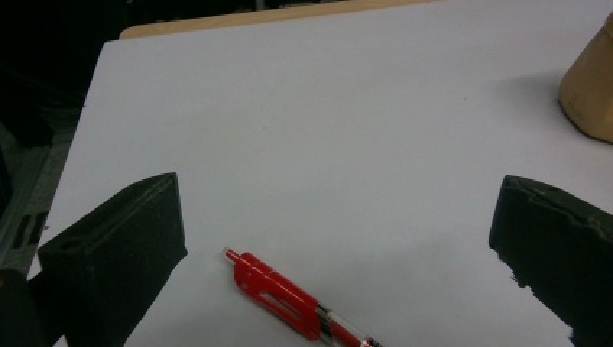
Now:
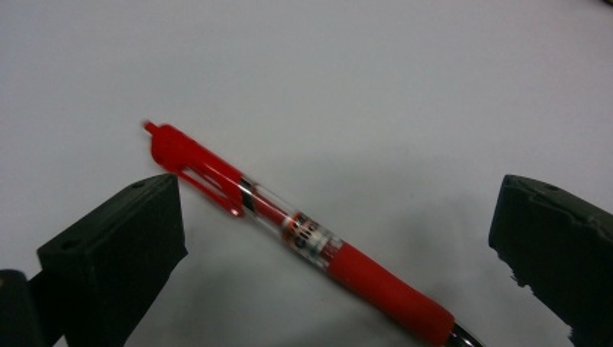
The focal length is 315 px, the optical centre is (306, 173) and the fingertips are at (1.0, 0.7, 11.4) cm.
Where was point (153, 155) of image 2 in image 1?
[236, 281]
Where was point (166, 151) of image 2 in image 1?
[248, 277]
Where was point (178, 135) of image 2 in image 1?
[257, 263]
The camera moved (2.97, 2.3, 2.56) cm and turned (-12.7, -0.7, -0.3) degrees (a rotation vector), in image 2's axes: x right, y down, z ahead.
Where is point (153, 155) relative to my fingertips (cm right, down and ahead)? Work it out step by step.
In image 1: (236, 281)
Lens distortion: small
Without the rotation = (236, 281) rotated by (12.7, 0.7, 0.3) degrees = (243, 207)
Disparity in x = 243 - 153 = 90 px
Pixels from centre = 243 - 306 = -63 px
Depth = (focal length * move right - pixels from centre * move ahead) / disparity = (315 * 2.97 - (-63) * 2.56) / 90 = (935.55 - (-161.28)) / 90 = 1096.83 / 90 = 12.2 cm
Right of the camera = (x - centre x) * depth / focal length = (153 - 306) * 12.2 / 315 = -5.9 cm
Down from the camera = (y - centre y) * depth / focal length = (155 - 173) * 12.2 / 315 = -0.7 cm
From the fingertips = (right, down, depth) - fingertips = (-5.9, -0.7, 12.2) - (1.0, 0.7, 11.4) = (-6.9, -1.4, 0.8) cm
Would closing now pinch that exact spot? no
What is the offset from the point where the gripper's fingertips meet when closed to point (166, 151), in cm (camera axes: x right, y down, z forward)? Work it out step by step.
In image 1: (248, 277)
Lens distortion: small
Without the rotation = (248, 277) rotated by (12.7, 0.7, 0.3) degrees = (254, 203)
Disparity in x = 254 - 166 = 88 px
Pixels from centre = 254 - 306 = -52 px
Depth = (focal length * move right - pixels from centre * move ahead) / disparity = (315 * 2.97 - (-52) * 2.56) / 88 = (935.55 - (-133.12)) / 88 = 1068.67 / 88 = 12.1 cm
Right of the camera = (x - centre x) * depth / focal length = (166 - 306) * 12.1 / 315 = -5.4 cm
Down from the camera = (y - centre y) * depth / focal length = (151 - 173) * 12.1 / 315 = -0.8 cm
From the fingertips = (right, down, depth) - fingertips = (-5.4, -0.8, 12.1) - (1.0, 0.7, 11.4) = (-6.4, -1.5, 0.7) cm
Would closing now pinch that exact spot? no
